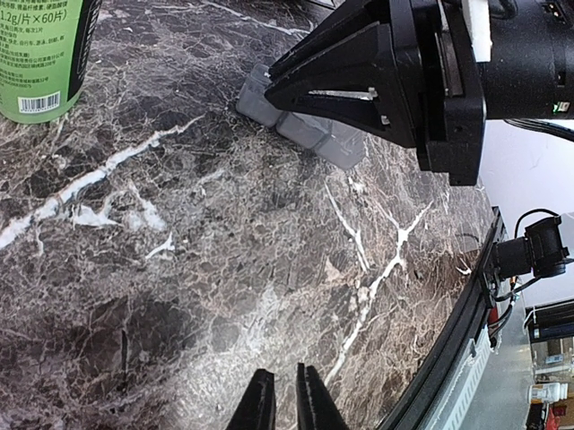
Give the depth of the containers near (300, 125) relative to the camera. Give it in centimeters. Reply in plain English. 19.2 centimeters.
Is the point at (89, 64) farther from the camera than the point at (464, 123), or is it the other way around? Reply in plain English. The more distant is the point at (89, 64).
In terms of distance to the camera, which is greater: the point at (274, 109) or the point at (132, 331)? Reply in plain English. The point at (274, 109), by depth.
